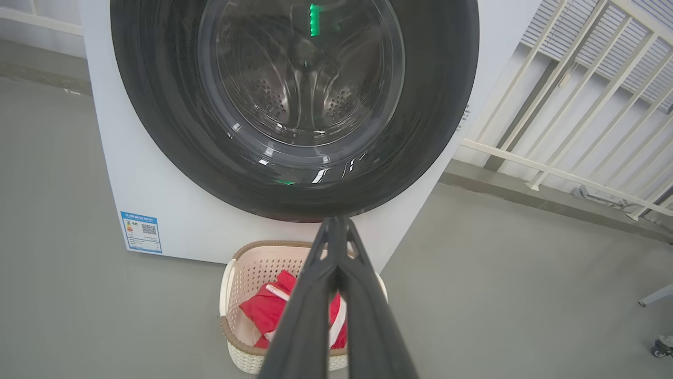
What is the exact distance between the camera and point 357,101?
1.371ft

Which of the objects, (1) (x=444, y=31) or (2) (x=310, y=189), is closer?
(1) (x=444, y=31)

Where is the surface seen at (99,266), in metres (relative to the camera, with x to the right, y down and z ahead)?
(-0.488, 0.173, 0.507)

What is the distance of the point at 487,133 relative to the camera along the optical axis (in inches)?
57.01

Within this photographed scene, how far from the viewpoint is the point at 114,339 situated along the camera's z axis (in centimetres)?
41.4

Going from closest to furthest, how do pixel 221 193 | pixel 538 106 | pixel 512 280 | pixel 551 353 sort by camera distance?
pixel 221 193
pixel 551 353
pixel 512 280
pixel 538 106

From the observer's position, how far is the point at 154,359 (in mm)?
410

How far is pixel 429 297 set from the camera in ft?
2.258

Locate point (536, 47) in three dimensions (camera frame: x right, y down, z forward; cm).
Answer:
(94.1, -63.5, 116.5)

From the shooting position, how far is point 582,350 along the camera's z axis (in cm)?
67.4

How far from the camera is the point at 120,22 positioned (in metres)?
0.288

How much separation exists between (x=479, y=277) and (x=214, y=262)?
78.0 cm

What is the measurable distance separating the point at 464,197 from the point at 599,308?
639 mm

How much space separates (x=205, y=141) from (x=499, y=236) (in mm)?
1149

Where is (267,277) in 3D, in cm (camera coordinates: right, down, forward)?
(-14.4, 19.9, 53.8)

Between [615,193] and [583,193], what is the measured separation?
20.5 centimetres

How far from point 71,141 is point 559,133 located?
2186 millimetres

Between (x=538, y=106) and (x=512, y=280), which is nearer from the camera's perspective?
(x=512, y=280)

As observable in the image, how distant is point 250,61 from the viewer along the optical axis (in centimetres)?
38.9

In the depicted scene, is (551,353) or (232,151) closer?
(232,151)

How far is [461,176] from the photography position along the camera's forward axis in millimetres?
1395

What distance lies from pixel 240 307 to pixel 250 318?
2.7 centimetres

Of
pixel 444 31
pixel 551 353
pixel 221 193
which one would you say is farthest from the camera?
pixel 551 353
